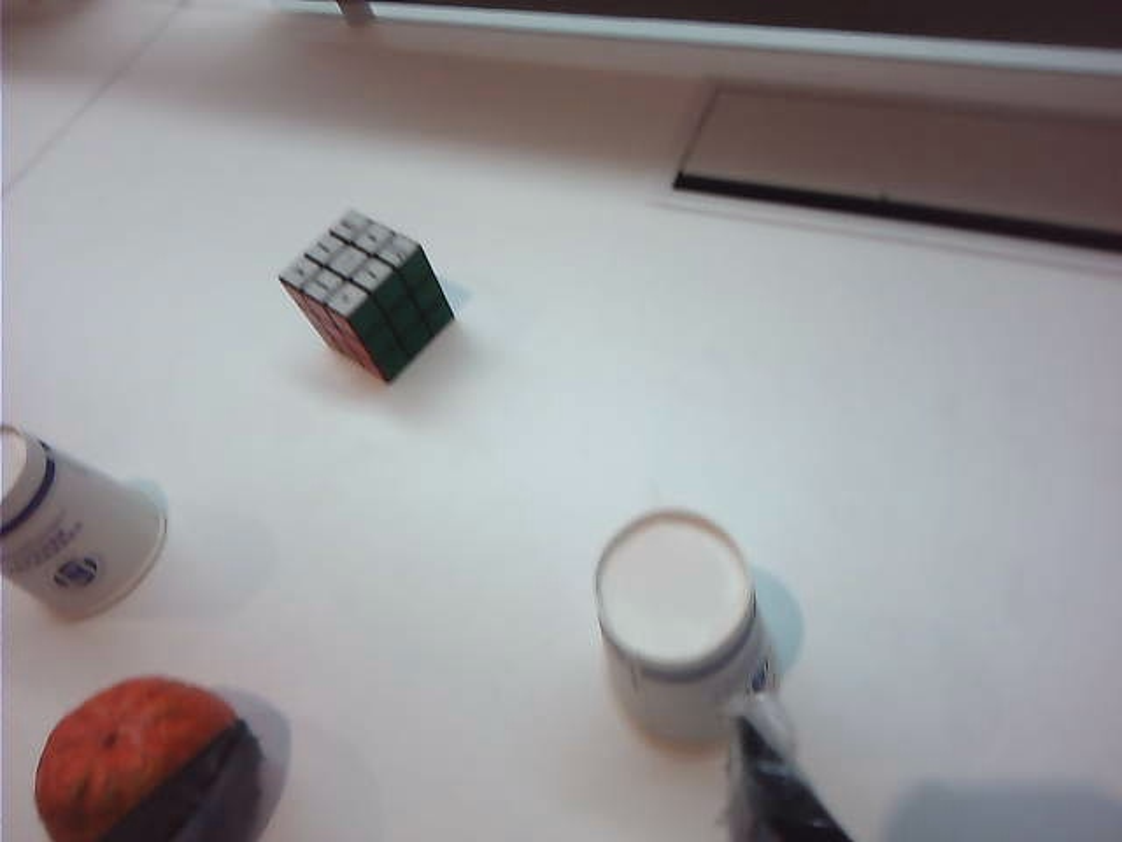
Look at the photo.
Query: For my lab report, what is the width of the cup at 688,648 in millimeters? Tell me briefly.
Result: Around 55 mm across.
